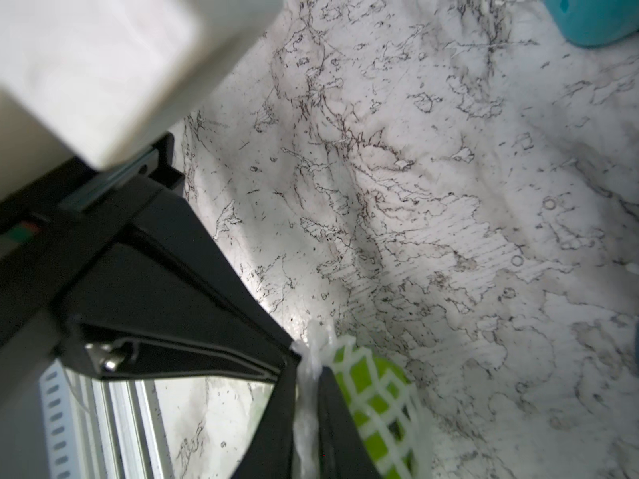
Depth of pixel x=438, y=131 from the viewer (millimeters)? No need to be exact. Write numbers in words. -> One hundred sixty-four millimetres.
How far does the camera sit from pixel x=428, y=327 (millimeters)? No need to be exact. Write numbers in words. -> One hundred fifty-six millimetres.
Judging by depth only, is pixel x=268, y=439 nearer to the viewer than pixel x=269, y=148? (yes/no) -> Yes.
I'd like the distance from the camera to pixel x=238, y=282. [millimeters] No need to be exact. Write numbers in words. -> Ninety millimetres.
Find the distance between pixel x=269, y=148 and pixel x=268, y=439. [millimeters] No need to be exact. Write numbers in words. -> One hundred seventy-two millimetres.
Is pixel x=564, y=271 less than 70 millimetres out from the lens? (yes/no) -> No.
